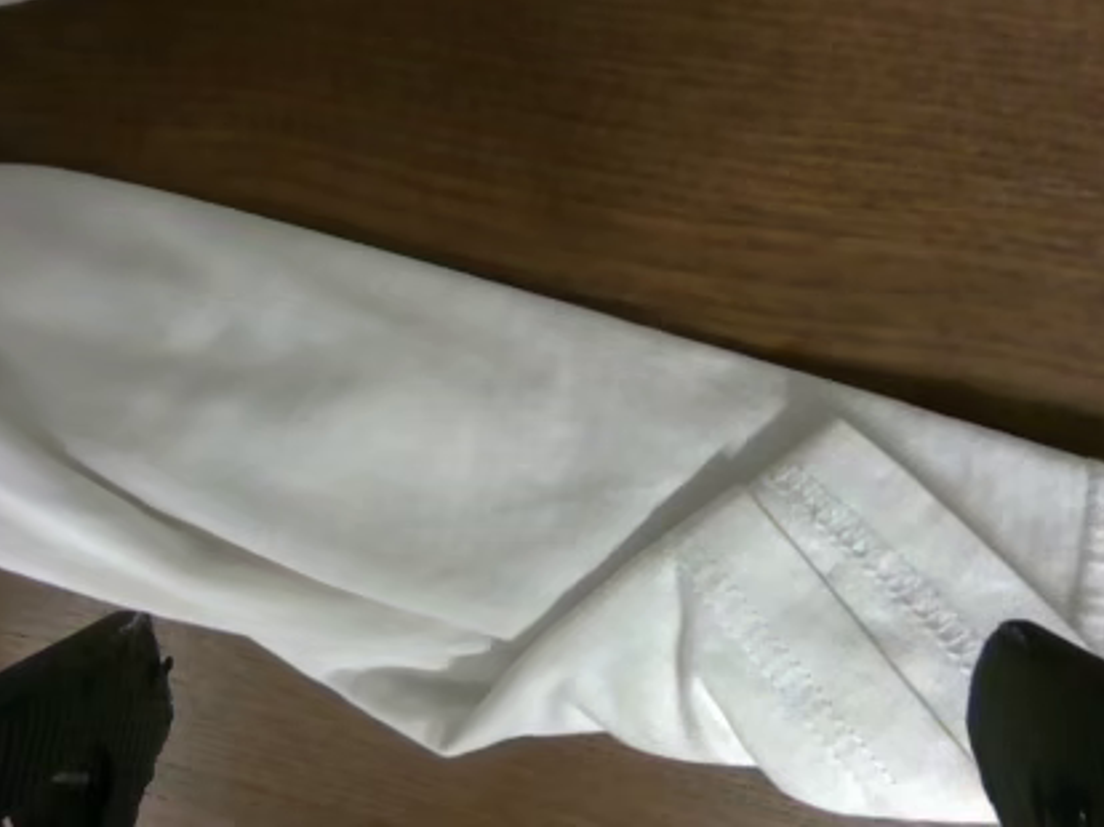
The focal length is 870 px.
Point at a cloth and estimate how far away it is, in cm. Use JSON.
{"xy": [561, 524], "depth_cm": 19.6}
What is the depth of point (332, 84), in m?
0.203
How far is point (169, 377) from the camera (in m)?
0.210
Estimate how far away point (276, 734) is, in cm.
21.4
